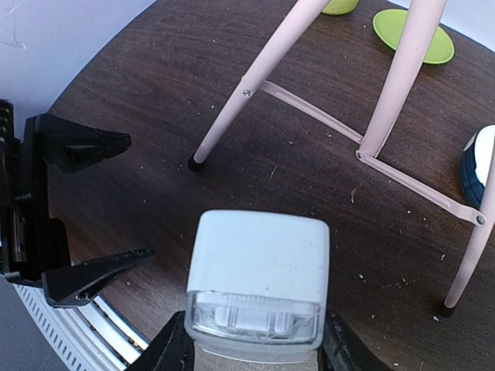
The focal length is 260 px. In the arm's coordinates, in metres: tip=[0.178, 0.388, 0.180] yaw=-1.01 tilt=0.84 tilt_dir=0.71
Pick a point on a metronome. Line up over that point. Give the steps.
Metronome: at (259, 263)
Where the gripper would land: (255, 324)
Offset right in the picture ≈ 0.007 m
Offset up in the picture ≈ 0.022 m
Picture right, in the arm's axes = (cos(yaw), sin(yaw)) = (cos(-1.01), sin(-1.01)) = (0.532, -0.847)
Picture up, in the arm's axes = (-sin(yaw), cos(yaw)) = (0.847, 0.532)
Move = offset right × picture right + offset up × picture up = 0.007 × (0.532, -0.847) + 0.022 × (0.847, 0.532) = (0.022, 0.006) m
Goal = tip + move = (0.178, 0.388) + (0.022, 0.006) = (0.200, 0.394) m
Distance to move = √(0.022² + 0.006²) = 0.023 m
Lined up before the move (within 0.02 m)? 0.023 ≥ 0.02, so no
